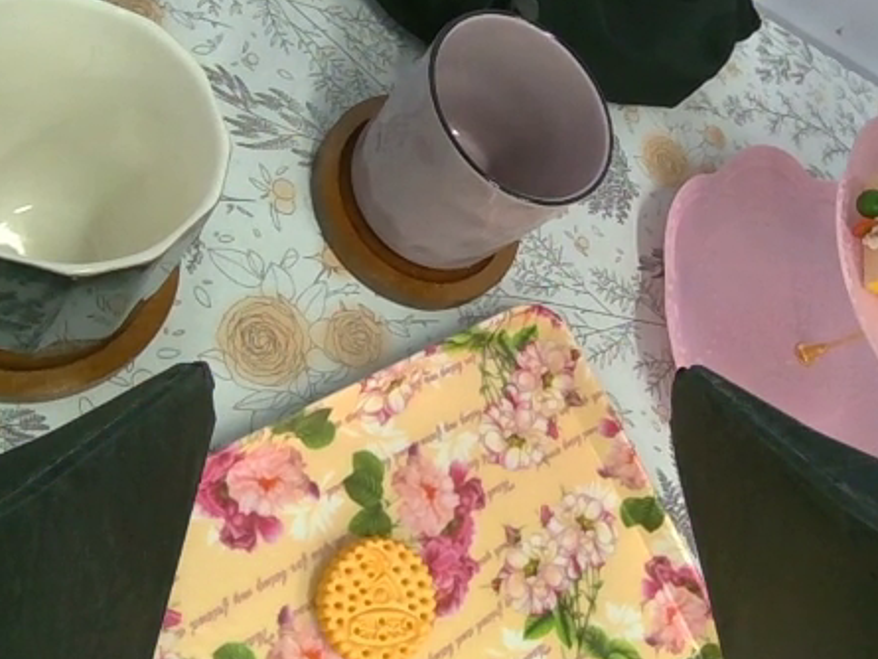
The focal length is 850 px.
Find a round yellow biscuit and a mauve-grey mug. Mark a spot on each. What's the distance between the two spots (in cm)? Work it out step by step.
Round yellow biscuit: at (373, 600), depth ≈ 32.0 cm
Mauve-grey mug: at (490, 137), depth ≈ 40.5 cm
Difference across the image ≈ 19.5 cm
Depth difference = 40.5 − 32.0 = 8.5 cm
Total distance = √(difference across the image² + depth difference²) = √(19.5² + 8.5²) = 21.3 cm
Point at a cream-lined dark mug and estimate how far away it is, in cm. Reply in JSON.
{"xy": [54, 127], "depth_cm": 27.7}
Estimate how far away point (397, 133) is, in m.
0.344
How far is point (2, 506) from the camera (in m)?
0.084
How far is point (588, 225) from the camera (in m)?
0.473
